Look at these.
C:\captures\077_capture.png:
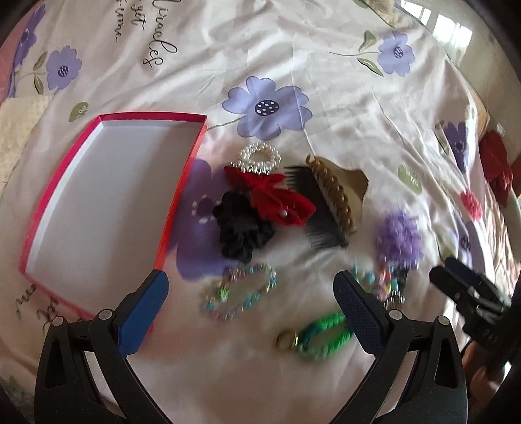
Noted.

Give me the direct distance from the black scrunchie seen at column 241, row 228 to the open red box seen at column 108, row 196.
I get 18 cm.
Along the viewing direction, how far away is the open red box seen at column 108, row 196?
Close to 21 cm.
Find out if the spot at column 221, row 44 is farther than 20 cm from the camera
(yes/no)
Yes
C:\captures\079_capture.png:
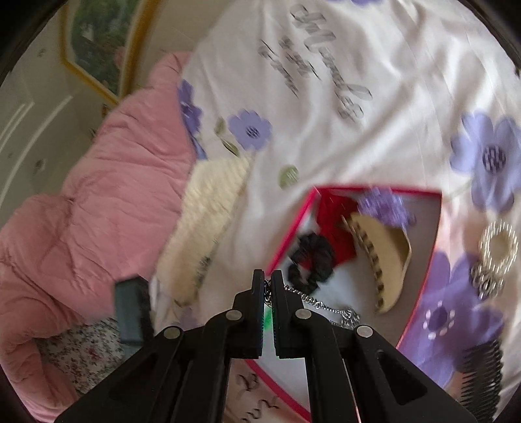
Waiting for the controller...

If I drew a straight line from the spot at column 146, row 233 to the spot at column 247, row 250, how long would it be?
They're about 33 cm apart.
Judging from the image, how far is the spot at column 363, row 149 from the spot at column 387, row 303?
My estimate is 24 cm.
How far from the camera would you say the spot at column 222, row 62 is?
37 cm from the camera.
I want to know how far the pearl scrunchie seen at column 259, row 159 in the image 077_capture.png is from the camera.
Around 28 cm.
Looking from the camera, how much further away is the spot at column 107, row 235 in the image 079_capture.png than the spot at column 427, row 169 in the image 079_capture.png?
by 23 cm
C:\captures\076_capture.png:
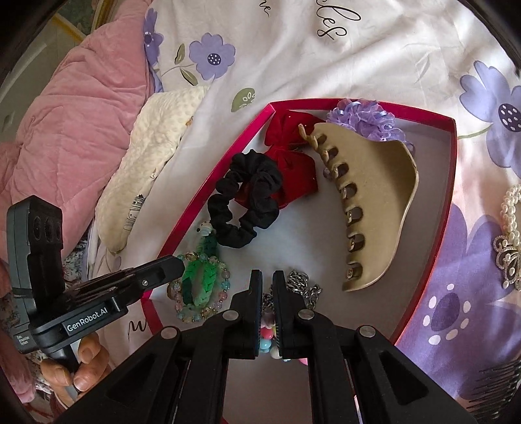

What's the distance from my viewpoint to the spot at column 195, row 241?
Depth: 20 cm.
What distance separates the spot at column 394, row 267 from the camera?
Approximately 10 cm.
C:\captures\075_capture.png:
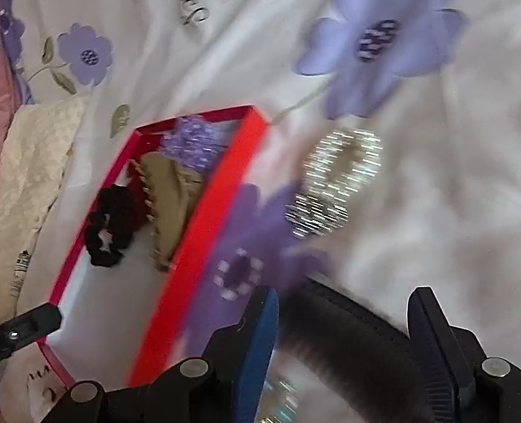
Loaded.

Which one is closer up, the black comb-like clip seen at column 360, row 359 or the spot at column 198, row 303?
Pretty sure it's the black comb-like clip seen at column 360, row 359.
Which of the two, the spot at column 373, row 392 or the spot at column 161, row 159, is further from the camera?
My answer is the spot at column 161, row 159.
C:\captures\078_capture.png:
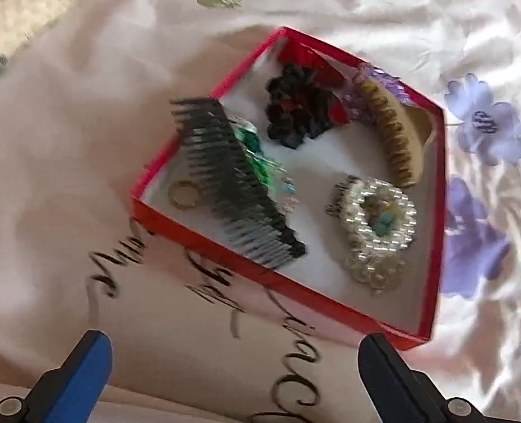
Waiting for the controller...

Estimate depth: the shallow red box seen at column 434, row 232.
Looks like 26 cm.
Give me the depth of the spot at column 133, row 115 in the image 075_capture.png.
Roughly 51 cm from the viewpoint.
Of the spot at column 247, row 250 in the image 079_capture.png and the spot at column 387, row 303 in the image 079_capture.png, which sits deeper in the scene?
That would be the spot at column 247, row 250 in the image 079_capture.png.
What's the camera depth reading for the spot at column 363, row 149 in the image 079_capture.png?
Estimated at 29 cm.
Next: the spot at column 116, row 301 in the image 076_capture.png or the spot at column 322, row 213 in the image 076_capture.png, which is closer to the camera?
It's the spot at column 116, row 301 in the image 076_capture.png.
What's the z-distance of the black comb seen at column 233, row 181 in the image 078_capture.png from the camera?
It's about 23 cm away.
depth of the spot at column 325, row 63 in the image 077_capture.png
Roughly 36 cm.
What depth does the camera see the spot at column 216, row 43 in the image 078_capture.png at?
Its depth is about 35 cm.
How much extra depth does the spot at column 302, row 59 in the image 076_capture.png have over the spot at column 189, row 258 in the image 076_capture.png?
The gap is 4 cm.
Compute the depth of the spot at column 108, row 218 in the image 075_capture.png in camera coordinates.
Approximately 38 cm.
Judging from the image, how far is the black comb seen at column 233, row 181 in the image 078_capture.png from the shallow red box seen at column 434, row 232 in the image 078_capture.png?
About 17 cm.
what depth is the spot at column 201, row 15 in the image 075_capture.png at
Approximately 44 cm.
